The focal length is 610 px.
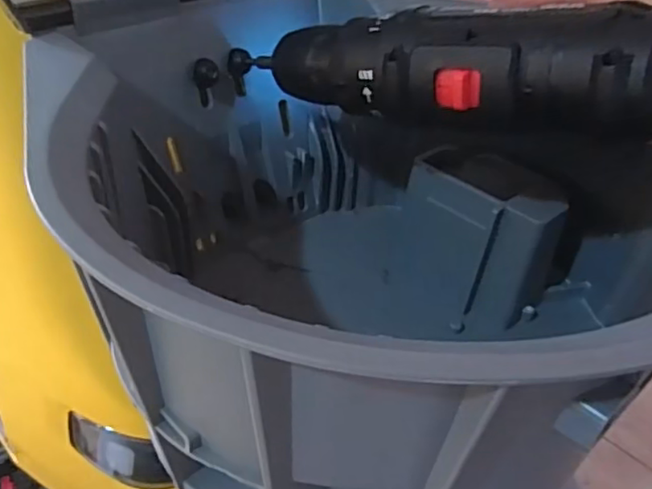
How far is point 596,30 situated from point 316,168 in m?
0.207

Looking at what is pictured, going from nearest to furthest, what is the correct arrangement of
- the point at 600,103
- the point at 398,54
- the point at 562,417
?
the point at 562,417, the point at 600,103, the point at 398,54

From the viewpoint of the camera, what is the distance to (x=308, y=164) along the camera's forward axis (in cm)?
39.9

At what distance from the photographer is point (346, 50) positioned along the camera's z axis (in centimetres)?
28.3

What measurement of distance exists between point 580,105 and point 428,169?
0.395ft

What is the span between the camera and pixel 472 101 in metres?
0.249

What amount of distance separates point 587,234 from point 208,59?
23.8 cm

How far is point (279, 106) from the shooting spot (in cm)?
38.2

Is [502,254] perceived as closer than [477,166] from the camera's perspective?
Yes

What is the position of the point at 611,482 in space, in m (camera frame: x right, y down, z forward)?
(0.481, 0.405, 1.057)

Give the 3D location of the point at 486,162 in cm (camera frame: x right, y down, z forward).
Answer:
(9.3, -4.7, 36.8)

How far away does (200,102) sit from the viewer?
0.345m

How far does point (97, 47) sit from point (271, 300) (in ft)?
0.519

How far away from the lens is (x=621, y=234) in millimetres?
347

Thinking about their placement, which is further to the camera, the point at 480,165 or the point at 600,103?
the point at 480,165

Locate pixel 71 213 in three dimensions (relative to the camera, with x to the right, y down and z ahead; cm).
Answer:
(-7.4, -0.9, 17.4)

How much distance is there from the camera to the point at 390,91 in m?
0.269

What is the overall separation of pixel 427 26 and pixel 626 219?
0.162 meters

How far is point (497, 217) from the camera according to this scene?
1.045 ft

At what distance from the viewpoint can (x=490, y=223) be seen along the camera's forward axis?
0.317m

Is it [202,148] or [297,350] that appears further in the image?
[202,148]

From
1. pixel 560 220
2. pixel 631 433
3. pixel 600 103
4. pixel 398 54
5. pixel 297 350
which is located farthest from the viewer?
pixel 631 433

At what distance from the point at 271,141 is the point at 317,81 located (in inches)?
3.56
